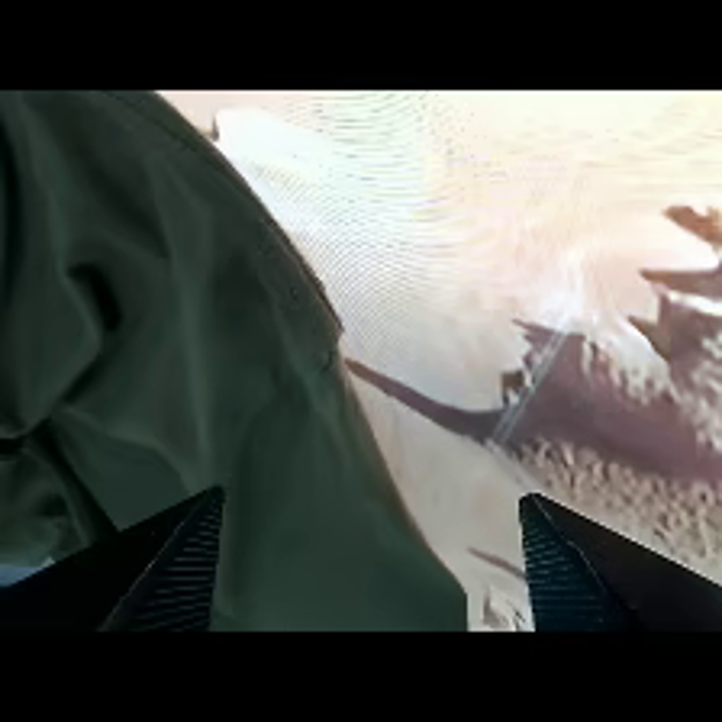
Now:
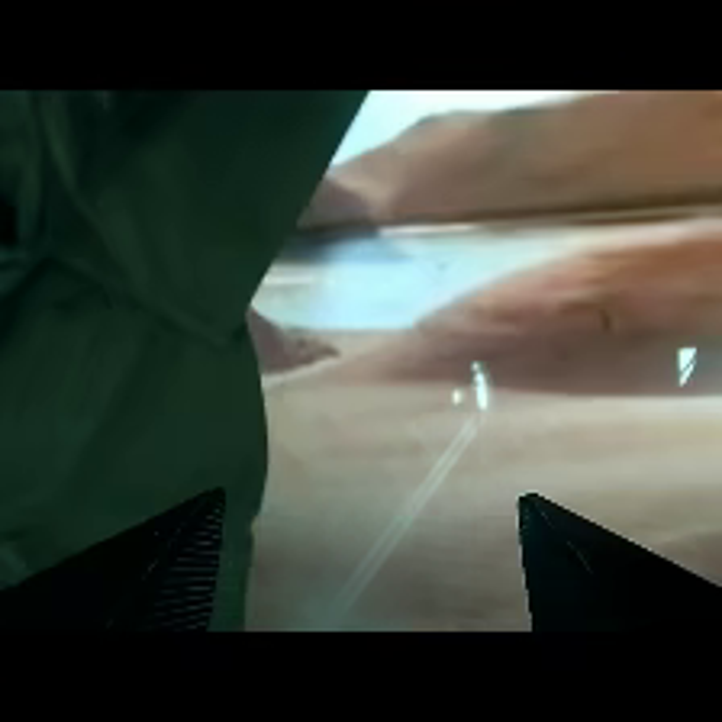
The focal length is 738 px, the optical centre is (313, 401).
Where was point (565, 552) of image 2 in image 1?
on the gripper
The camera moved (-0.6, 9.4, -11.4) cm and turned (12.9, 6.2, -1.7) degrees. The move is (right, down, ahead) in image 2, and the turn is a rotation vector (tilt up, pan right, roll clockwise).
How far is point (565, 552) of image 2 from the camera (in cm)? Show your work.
In image 1: it moves with the camera, so can't triangulate
Depth ≈ 13.7 cm
